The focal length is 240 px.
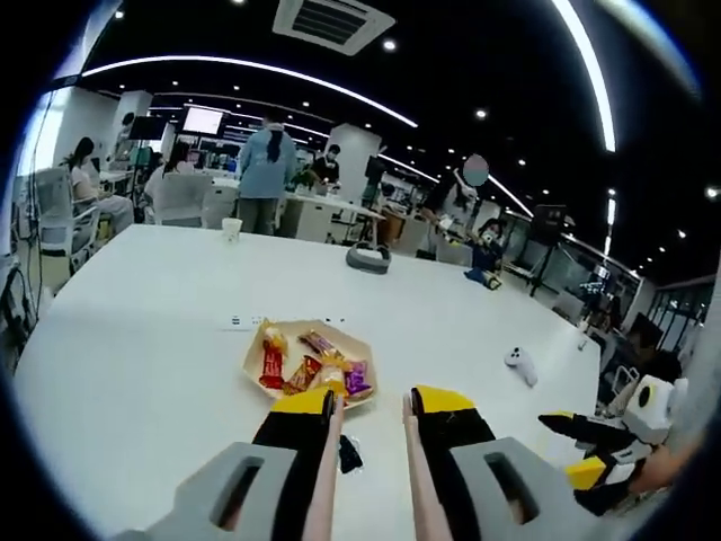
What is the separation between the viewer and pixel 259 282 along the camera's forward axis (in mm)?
556

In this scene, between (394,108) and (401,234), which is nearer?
(394,108)

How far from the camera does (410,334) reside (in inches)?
22.03

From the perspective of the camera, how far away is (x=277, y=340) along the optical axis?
33.1 cm

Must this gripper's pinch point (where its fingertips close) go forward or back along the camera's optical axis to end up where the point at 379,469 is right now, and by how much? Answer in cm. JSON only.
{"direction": "forward", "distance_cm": 9.8}

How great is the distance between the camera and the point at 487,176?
1.459 m

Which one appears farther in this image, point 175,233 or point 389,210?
point 389,210

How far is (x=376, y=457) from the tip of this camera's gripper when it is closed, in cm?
21.1

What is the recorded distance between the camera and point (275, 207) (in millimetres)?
1982

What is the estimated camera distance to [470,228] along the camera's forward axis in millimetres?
1658

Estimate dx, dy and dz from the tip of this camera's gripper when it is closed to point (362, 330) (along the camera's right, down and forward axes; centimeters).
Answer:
(-1.0, 6.4, 38.7)

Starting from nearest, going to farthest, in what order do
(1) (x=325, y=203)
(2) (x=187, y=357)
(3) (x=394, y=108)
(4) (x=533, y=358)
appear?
(2) (x=187, y=357), (4) (x=533, y=358), (1) (x=325, y=203), (3) (x=394, y=108)

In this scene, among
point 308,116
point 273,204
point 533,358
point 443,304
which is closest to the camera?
point 533,358

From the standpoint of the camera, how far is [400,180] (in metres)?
5.574

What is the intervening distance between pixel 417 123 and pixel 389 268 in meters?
3.943

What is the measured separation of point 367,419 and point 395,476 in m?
0.097

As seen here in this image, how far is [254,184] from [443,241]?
62.02 inches

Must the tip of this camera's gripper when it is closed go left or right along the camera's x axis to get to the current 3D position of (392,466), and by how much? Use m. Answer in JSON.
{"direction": "right", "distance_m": 0.034}

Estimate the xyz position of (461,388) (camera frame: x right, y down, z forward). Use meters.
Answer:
(0.186, 0.218, 0.411)

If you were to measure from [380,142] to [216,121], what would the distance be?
171.90 inches

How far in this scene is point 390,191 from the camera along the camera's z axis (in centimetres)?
547.2

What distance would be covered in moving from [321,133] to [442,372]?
6.211 m

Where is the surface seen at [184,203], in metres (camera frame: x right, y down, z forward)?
(-1.467, -0.598, 1.416)

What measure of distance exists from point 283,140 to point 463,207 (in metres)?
1.559

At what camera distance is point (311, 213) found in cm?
269.5

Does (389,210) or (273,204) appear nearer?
(273,204)

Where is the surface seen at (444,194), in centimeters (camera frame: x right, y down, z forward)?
(53.9, -58.9, 154.3)
